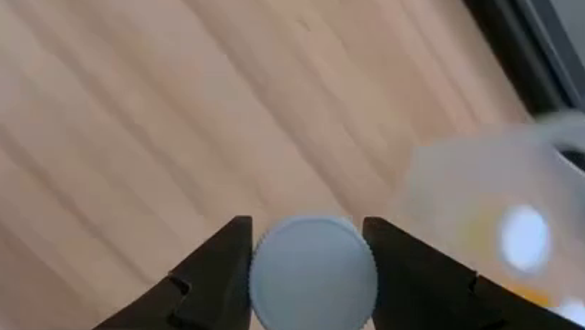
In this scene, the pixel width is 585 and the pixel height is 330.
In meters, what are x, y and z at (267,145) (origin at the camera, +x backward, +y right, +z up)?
(-0.224, -0.012, 0.009)

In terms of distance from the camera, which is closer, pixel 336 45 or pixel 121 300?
pixel 121 300

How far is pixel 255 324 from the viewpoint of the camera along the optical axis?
8.91 inches

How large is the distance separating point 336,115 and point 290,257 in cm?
15.5

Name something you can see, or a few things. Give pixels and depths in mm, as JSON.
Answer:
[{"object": "bin", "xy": [559, 231], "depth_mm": 310}, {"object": "medicine bottle", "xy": [313, 281], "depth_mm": 92}]

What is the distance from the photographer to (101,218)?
19.5cm

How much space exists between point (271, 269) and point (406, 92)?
0.187m

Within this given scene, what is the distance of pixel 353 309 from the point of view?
0.093 m

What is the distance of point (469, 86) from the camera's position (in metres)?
0.274

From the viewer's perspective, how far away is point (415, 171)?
0.261 m

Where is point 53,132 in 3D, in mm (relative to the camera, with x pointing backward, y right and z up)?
(-186, -98, 13)

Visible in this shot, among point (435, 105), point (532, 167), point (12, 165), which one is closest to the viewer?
point (12, 165)

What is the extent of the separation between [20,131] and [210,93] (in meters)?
0.080

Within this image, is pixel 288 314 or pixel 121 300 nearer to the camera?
pixel 288 314

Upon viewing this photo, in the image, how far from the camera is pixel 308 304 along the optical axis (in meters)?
0.092

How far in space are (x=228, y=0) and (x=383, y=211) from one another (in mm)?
134

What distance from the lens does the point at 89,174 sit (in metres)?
0.192

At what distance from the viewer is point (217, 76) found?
0.697 ft
